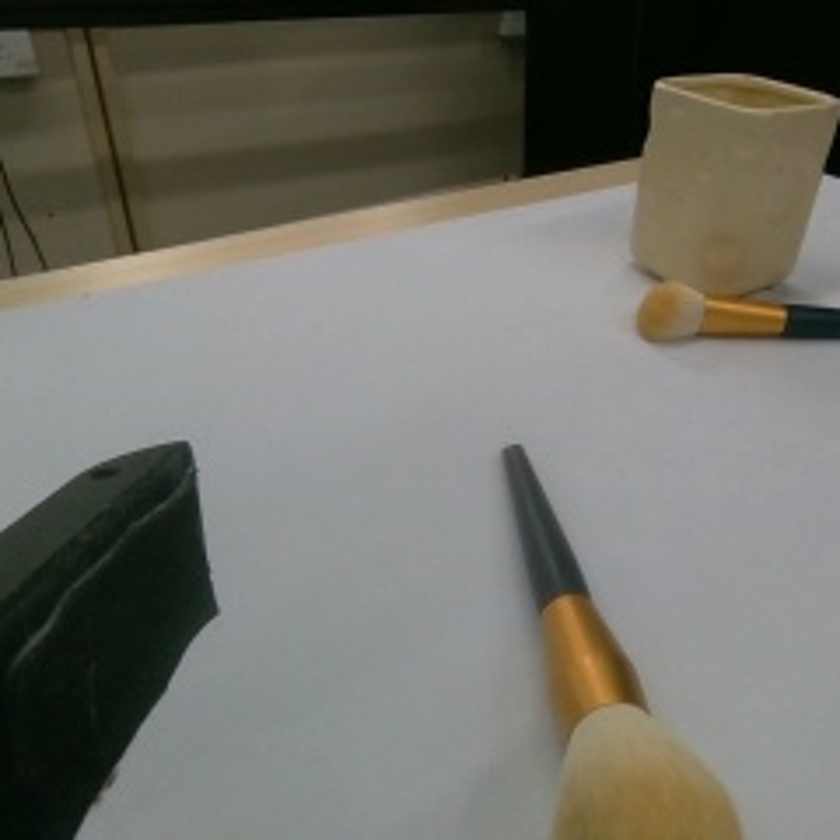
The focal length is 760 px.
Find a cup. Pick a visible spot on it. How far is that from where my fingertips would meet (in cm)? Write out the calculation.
Where the fingertips would meet: pixel (552, 464), depth ≈ 11.2 cm
Cup: pixel (743, 131), depth ≈ 37.8 cm
Forward = object depth − fingertip depth = 37.8 − 11.2 = 26.6 cm
Right of the fingertips ≈ 12.1 cm
Down from the fingertips ≈ -15.1 cm
Straight-line distance = √(forward² + right² + down²) = √(26.6² + 12.1² + (-15.1)²) = 32.9 cm
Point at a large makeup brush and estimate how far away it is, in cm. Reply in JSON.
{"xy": [638, 792], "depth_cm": 15.5}
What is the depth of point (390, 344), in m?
0.379
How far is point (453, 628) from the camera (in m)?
0.235
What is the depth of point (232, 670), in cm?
21.8
